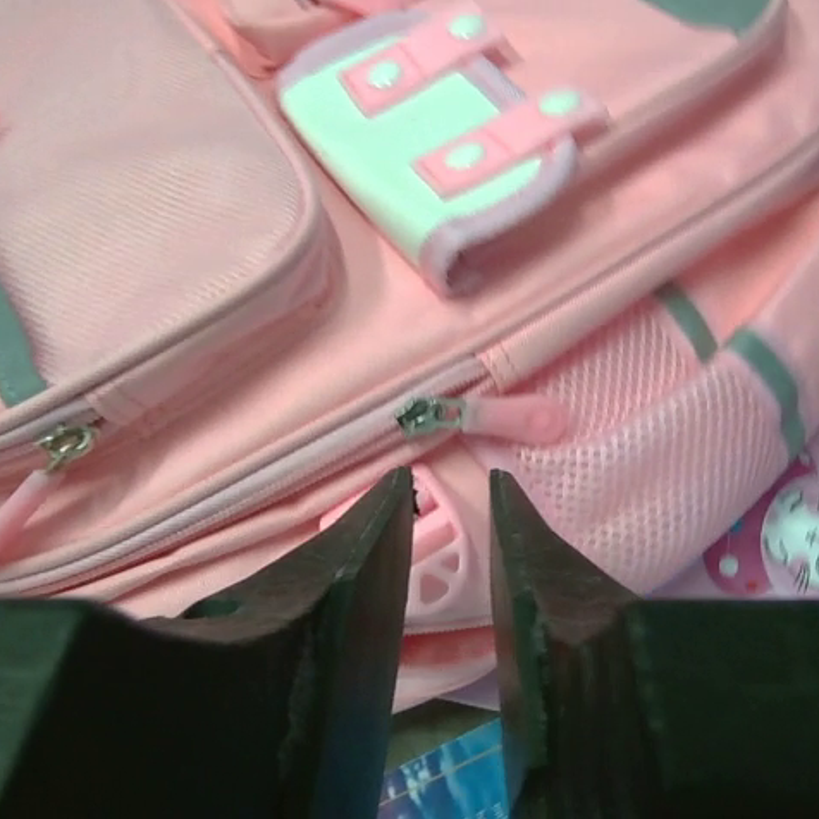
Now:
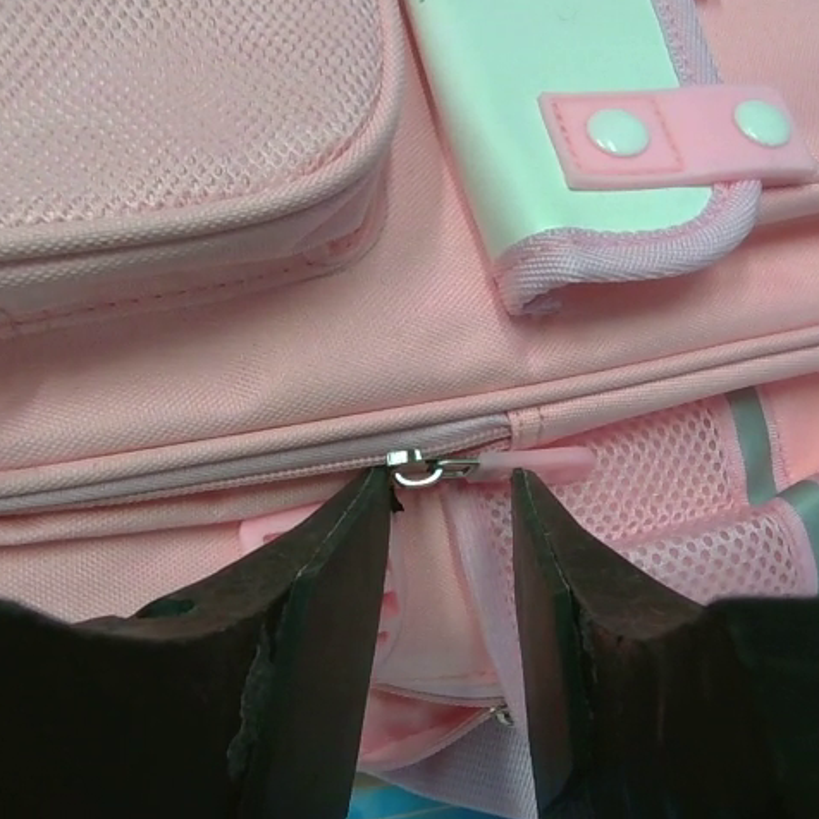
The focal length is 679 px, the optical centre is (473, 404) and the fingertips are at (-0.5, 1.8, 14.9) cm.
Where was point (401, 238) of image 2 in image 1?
[360, 283]
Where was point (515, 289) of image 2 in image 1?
[435, 274]
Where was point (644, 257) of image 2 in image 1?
[505, 214]
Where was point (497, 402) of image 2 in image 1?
[463, 348]
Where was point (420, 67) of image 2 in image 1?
[337, 187]
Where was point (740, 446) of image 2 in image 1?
[680, 327]
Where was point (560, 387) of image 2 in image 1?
[504, 324]
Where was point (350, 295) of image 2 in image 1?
[338, 326]
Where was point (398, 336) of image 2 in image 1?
[373, 339]
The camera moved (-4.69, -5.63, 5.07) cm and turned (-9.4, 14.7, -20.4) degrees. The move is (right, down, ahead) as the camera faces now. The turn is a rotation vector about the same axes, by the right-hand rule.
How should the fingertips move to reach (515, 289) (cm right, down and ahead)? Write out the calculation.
Same point in image 1: (435, 274)
Lens distortion: small
Without the rotation = (435, 274) rotated by (9.4, -14.7, 20.4) degrees = (325, 109)
Shift in x = 325 - 515 = -190 px
Pixels from centre = 325 - 473 = -148 px
Depth = (focal length * move right - pixels from centre * move ahead) / shift = (679 * (-4.69) - (-148) * 5.07) / (-190) = (-3184.51 - (-750.36)) / (-190) = -2434.15 / (-190) = 12.8 cm
Right of the camera = (x - centre x) * depth / focal length = (515 - 473) * 12.8 / 679 = 0.8 cm
Down from the camera = (y - centre y) * depth / focal length = (289 - 404) * 12.8 / 679 = -2.2 cm
From the fingertips = (right, down, depth) - fingertips = (0.8, -2.2, 12.8) - (-0.5, 1.8, 14.9) = (1.3, -4.0, -2.1) cm
Would the fingertips close on that exact spot? no
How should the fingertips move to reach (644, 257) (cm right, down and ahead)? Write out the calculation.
Same point in image 1: (505, 214)
Lens distortion: small
Without the rotation = (505, 214) rotated by (9.4, -14.7, 20.4) degrees = (419, 80)
Shift in x = 419 - 644 = -225 px
Pixels from centre = 419 - 473 = -54 px
Depth = (focal length * move right - pixels from centre * move ahead) / shift = (679 * (-4.69) - (-54) * 5.07) / (-225) = (-3184.51 - (-273.78)) / (-225) = -2910.73 / (-225) = 12.9 cm
Right of the camera = (x - centre x) * depth / focal length = (644 - 473) * 12.9 / 679 = 3.2 cm
Down from the camera = (y - centre y) * depth / focal length = (257 - 404) * 12.9 / 679 = -2.8 cm
From the fingertips = (right, down, depth) - fingertips = (3.2, -2.8, 12.9) - (-0.5, 1.8, 14.9) = (3.7, -4.6, -2.0) cm
Would the fingertips close on that exact spot? no
